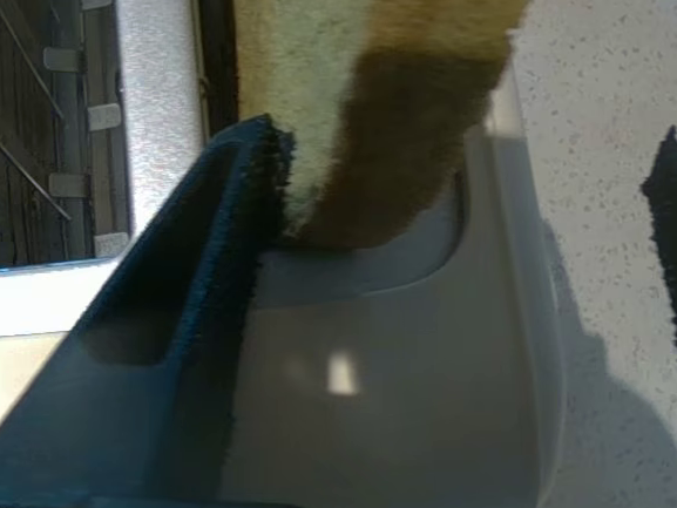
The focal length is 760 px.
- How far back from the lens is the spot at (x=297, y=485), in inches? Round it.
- The spot at (x=297, y=485) sits about 5 inches away.
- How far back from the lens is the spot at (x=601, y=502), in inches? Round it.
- The spot at (x=601, y=502) sits about 12 inches away.
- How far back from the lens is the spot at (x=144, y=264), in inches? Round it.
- The spot at (x=144, y=264) sits about 4 inches away.
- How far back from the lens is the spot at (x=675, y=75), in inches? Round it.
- The spot at (x=675, y=75) sits about 13 inches away.
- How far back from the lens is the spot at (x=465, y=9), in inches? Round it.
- The spot at (x=465, y=9) sits about 3 inches away.
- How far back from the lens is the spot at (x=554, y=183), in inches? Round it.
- The spot at (x=554, y=183) sits about 13 inches away.
